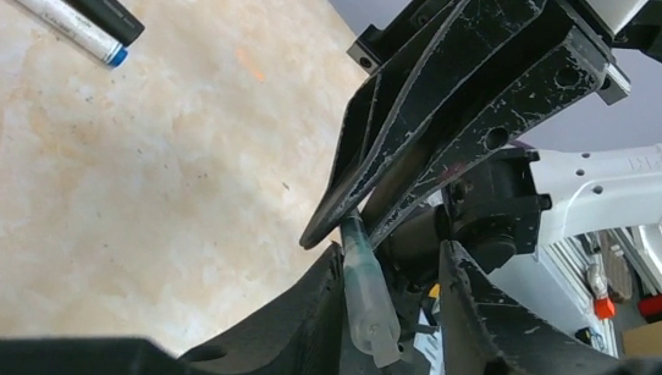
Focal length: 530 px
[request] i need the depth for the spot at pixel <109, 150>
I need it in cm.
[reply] Estimated at 33.3 centimeters.
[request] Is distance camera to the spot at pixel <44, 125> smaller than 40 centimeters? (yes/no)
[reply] Yes.
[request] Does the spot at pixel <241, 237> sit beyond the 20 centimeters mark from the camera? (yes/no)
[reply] Yes.
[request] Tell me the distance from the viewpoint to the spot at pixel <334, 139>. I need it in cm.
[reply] That's 51.5 centimeters.
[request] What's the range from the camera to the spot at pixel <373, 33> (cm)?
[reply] That's 24.0 centimeters.
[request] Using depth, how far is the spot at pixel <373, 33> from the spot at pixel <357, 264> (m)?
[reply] I get 0.130 meters.
